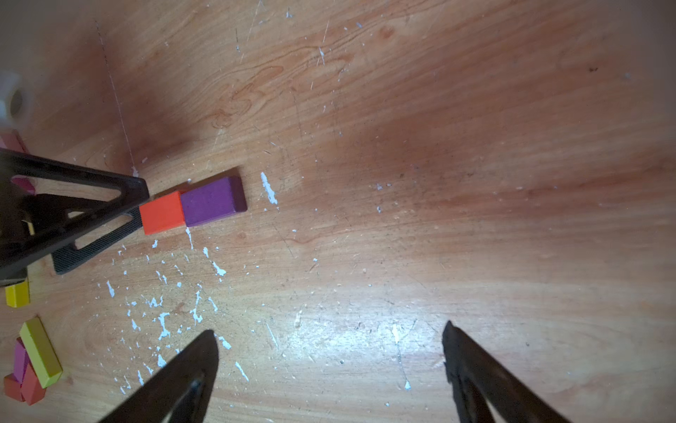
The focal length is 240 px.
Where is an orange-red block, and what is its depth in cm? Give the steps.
Pixel: (163, 218)
Edges: (158, 198), (167, 229)
Apparent span = √((167 - 158)² + (229 - 198)²) = 32 px
True span ≈ 2.9 cm
Depth = focal length · true span / apparent span = 240 · 2.9 / 32 = 21.8 cm
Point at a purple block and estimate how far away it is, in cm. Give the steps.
Pixel: (217, 200)
Edges: (208, 184), (218, 218)
Apparent span = √((218 - 208)² + (218 - 184)²) = 35 px
True span ≈ 2.9 cm
Depth = focal length · true span / apparent span = 240 · 2.9 / 35 = 19.9 cm
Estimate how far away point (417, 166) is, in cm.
15.4
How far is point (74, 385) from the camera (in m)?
0.329
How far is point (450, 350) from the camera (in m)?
0.092
